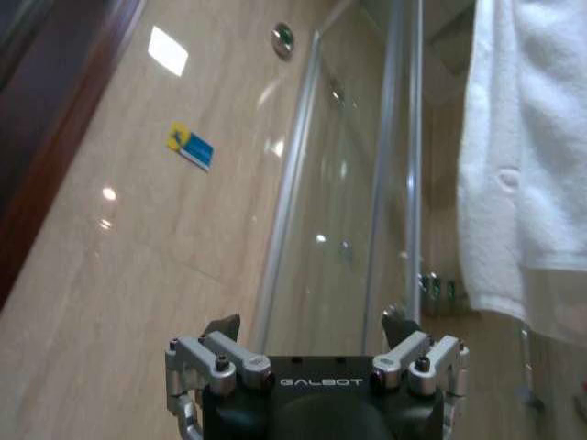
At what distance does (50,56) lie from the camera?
749 millimetres

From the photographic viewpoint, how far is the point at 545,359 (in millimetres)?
897

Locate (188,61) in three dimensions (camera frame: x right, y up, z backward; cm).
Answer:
(-31.5, 35.4, -86.5)

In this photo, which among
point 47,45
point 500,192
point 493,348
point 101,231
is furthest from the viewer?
point 493,348

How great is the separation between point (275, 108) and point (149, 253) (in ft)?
1.759

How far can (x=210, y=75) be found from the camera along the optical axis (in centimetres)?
89.7

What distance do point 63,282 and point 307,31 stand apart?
1.003 m

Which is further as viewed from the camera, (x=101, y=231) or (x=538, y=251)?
(x=101, y=231)

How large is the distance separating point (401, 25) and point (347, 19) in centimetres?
40.0

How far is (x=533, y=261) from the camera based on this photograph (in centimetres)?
36.4

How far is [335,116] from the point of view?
109.5 cm

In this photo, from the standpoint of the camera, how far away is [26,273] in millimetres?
588

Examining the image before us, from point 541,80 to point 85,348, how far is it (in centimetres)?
88.6

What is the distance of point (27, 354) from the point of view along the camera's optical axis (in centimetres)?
56.7

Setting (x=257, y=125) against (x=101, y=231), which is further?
(x=257, y=125)

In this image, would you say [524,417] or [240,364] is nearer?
[240,364]

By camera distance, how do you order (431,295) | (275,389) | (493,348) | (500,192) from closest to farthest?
1. (275,389)
2. (500,192)
3. (493,348)
4. (431,295)

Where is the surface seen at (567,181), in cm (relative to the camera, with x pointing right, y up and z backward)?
(32.7, 3.9, -35.9)

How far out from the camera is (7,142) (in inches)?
26.61

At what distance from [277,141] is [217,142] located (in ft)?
0.676

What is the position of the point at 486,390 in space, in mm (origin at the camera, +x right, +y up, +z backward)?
(648, -426, -1012)

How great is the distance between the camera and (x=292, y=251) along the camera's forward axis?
0.849 meters

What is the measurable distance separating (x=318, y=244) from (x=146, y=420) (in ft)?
1.656
